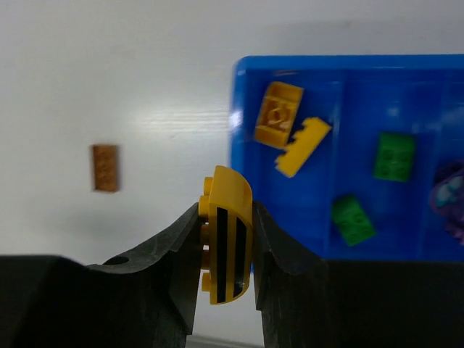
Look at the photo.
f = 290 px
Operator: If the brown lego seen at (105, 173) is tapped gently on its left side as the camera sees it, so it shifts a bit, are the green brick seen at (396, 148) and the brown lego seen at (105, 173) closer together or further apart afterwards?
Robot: closer together
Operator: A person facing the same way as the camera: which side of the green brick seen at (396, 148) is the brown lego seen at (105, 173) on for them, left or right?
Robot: left
